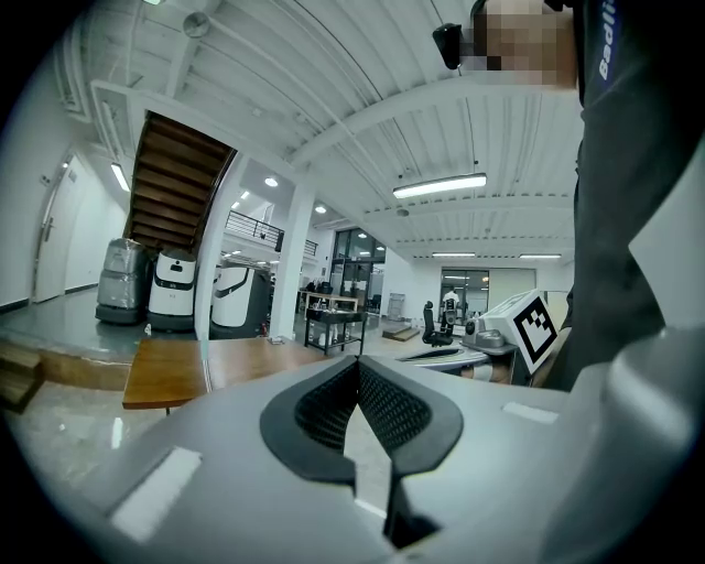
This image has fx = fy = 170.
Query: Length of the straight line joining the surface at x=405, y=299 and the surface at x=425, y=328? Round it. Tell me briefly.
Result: The distance is about 2.2 metres.
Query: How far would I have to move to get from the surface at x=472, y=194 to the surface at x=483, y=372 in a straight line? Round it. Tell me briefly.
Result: I'd say 3.0 metres.
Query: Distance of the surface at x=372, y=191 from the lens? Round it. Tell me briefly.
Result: About 2.6 metres from the camera.
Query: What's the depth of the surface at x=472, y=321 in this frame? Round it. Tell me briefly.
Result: 0.2 metres.
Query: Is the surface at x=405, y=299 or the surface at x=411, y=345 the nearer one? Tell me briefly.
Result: It looks like the surface at x=411, y=345 is nearer.
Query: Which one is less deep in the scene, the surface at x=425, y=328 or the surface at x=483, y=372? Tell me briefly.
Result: The surface at x=483, y=372 sits closer.
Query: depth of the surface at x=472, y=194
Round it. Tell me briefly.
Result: Roughly 2.1 metres from the viewpoint.
